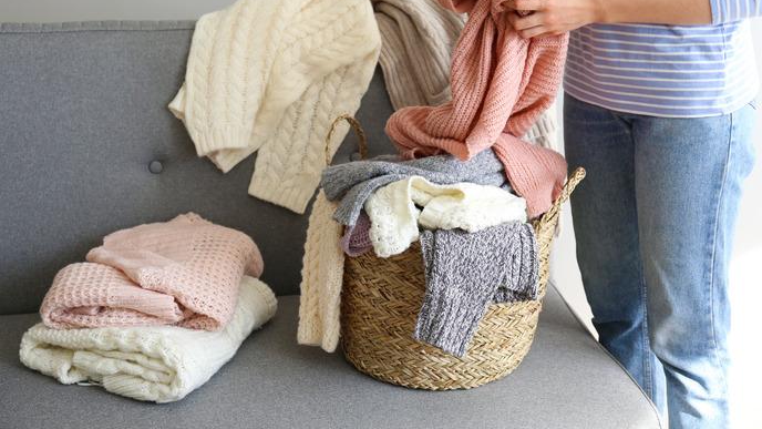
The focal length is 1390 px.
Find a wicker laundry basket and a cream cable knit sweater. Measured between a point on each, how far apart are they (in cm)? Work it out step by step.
Wicker laundry basket: at (401, 302), depth ~ 235.4 cm
Cream cable knit sweater: at (281, 77), depth ~ 271.2 cm
Difference across the image ~ 46.3 cm
Depth difference = 271.2 - 235.4 = 35.8 cm
Distance = sqrt(difference across the image**2 + depth difference**2) = sqrt(46.3**2 + 35.8**2) = 58.5 cm
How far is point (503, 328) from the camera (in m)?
2.393
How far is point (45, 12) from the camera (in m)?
3.040
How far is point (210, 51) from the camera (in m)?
2.736
